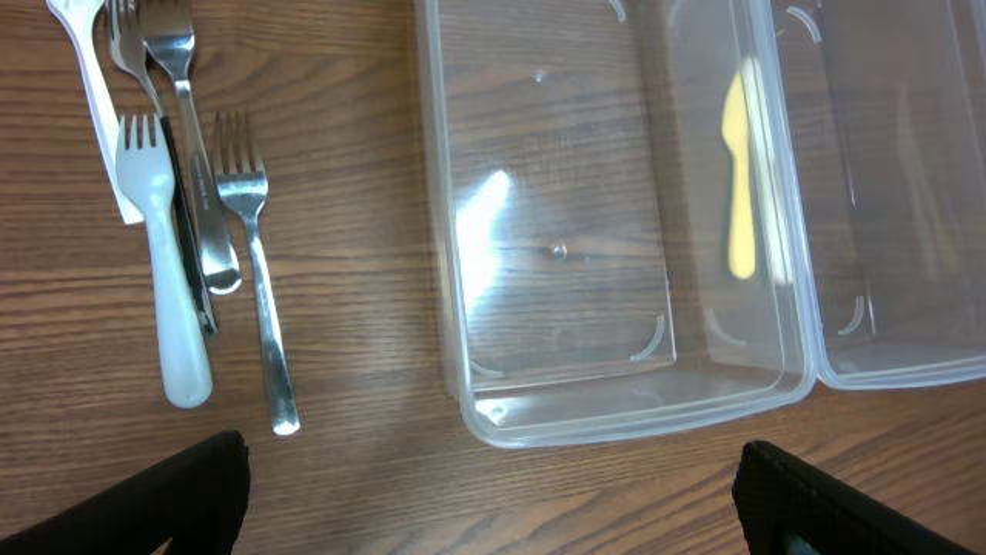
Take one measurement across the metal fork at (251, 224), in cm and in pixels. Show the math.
Actual size ≈ 18.0 cm
Edge pixels: (227, 114), (296, 428)
Size in pixels = sqrt((296 - 227)^2 + (428 - 114)^2) = 321 px
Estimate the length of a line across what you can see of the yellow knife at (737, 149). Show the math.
Actual size ≈ 11.9 cm
Edge pixels: (735, 74), (742, 279)
Size in pixels = sqrt((742 - 735)^2 + (279 - 74)^2) = 205 px
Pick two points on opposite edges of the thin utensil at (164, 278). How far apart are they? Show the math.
Actual size ≈ 15.9 cm
Edge pixels: (134, 115), (189, 408)
Size in pixels = sqrt((189 - 134)^2 + (408 - 115)^2) = 298 px
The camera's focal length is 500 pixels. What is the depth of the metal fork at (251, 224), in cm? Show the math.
Distance from the camera = focal length * actual size / size in pixels = 500 * 18.0 / 321 = 28.0 cm
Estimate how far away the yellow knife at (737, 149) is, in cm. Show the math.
Distance from the camera = focal length * actual size / size in pixels = 500 * 11.9 / 205 = 29.0 cm
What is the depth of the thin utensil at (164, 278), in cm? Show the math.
Distance from the camera = focal length * actual size / size in pixels = 500 * 15.9 / 298 = 26.7 cm
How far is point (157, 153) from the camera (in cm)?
26.1
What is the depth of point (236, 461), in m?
0.09
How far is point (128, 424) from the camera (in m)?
0.25
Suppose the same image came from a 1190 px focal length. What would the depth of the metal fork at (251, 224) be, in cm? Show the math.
Distance from the camera = focal length * actual size / size in pixels = 1190 * 18.0 / 321 = 66.7 cm
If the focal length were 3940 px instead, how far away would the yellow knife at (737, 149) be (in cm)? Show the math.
Distance from the camera = focal length * actual size / size in pixels = 3940 * 11.9 / 205 = 228.7 cm
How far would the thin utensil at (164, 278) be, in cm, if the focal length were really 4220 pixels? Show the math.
Distance from the camera = focal length * actual size / size in pixels = 4220 * 15.9 / 298 = 225.2 cm
